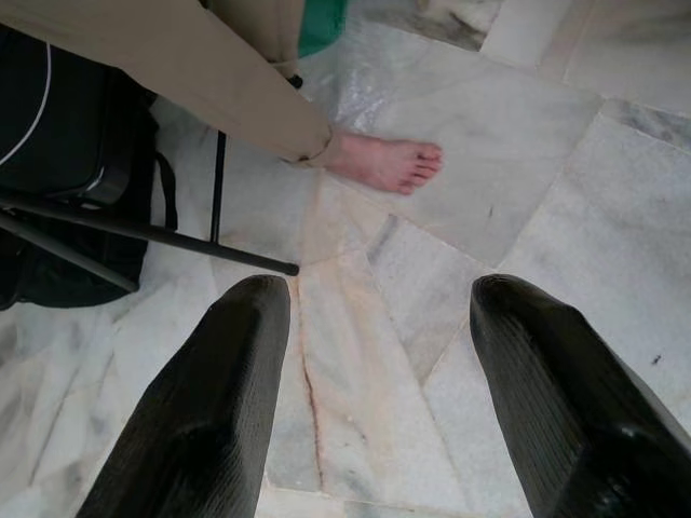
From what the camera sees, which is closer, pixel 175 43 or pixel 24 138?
pixel 175 43

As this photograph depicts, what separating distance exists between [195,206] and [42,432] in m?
0.640

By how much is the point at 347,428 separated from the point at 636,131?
631 mm

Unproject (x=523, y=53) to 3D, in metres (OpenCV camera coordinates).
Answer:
(0.292, -0.348, 0.732)

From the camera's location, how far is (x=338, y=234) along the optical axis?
0.790 meters

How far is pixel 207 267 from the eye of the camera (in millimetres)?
913

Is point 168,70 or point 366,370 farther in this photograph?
point 366,370

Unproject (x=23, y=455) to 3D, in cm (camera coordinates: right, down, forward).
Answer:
(-76.6, 46.0, 102.0)

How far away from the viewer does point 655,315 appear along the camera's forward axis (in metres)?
0.569

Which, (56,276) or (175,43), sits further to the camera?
(56,276)

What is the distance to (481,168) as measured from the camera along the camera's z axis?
71.1cm

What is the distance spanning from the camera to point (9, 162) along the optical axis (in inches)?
20.19

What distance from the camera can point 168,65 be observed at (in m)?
0.430

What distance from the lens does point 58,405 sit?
1.008 m

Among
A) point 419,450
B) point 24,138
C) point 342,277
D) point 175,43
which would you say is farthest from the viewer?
point 342,277

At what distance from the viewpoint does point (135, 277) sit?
97.8cm

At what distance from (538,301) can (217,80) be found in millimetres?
480

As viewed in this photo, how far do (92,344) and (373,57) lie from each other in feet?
2.918

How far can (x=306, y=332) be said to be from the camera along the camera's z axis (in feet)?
2.546

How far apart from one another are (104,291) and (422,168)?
742 mm

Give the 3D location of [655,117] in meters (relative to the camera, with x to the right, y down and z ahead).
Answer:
(0.442, -0.207, 0.627)

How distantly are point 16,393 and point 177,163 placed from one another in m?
0.708

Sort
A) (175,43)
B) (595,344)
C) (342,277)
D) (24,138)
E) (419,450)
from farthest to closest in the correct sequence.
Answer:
(342,277)
(419,450)
(24,138)
(175,43)
(595,344)
